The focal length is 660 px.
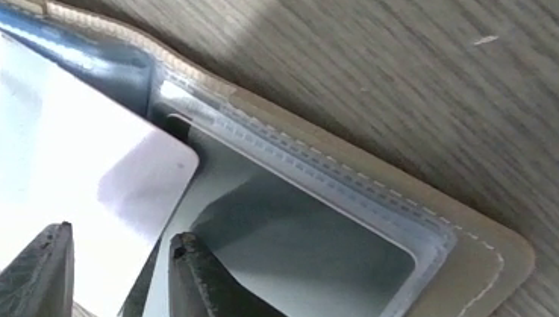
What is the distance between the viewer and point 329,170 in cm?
12.5

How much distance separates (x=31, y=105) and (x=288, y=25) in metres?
0.063

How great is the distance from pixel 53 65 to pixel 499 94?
0.083 metres

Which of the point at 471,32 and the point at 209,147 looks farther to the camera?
the point at 209,147

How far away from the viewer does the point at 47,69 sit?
133 millimetres

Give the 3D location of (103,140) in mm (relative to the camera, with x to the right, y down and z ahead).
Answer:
(-39, -4, 141)

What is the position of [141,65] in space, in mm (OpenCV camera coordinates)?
(-28, -19, 129)

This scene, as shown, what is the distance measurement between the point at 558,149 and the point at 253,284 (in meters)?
0.069

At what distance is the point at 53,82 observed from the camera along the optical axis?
0.442 ft

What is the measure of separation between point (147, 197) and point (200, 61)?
0.037 meters

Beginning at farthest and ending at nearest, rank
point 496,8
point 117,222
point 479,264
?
point 117,222
point 479,264
point 496,8

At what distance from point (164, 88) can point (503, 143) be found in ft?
0.199

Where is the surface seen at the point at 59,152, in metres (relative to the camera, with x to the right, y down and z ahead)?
(-0.051, -0.001, 0.148)

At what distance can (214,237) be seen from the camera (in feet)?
0.480

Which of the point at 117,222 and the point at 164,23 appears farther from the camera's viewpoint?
the point at 117,222

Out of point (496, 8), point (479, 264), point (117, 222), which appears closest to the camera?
point (496, 8)

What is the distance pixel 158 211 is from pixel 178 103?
30 mm

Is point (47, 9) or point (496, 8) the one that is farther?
point (47, 9)

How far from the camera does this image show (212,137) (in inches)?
5.16

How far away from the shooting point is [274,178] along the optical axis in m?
0.130

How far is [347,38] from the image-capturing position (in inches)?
4.40

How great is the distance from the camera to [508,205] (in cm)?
11.8

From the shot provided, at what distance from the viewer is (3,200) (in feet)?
0.551
